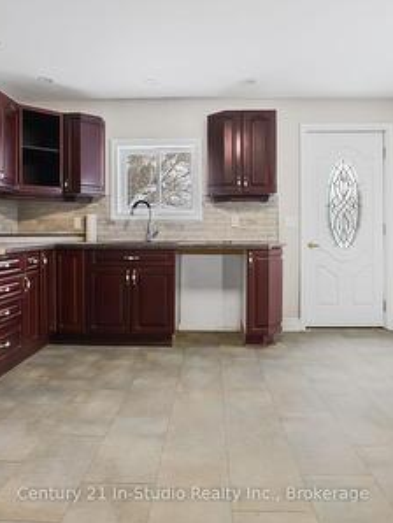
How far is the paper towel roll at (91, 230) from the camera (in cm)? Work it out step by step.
Endpoints: (90, 213), (91, 242)
True span ≈ 30.4 cm
Span in the image = √((91 − 90)² + (242 − 213)²) = 29 px
Focal length ≈ 450 px
Depth = focal length × true span ÷ span in the image = 450 × 30.4 ÷ 29 = 471.7 cm
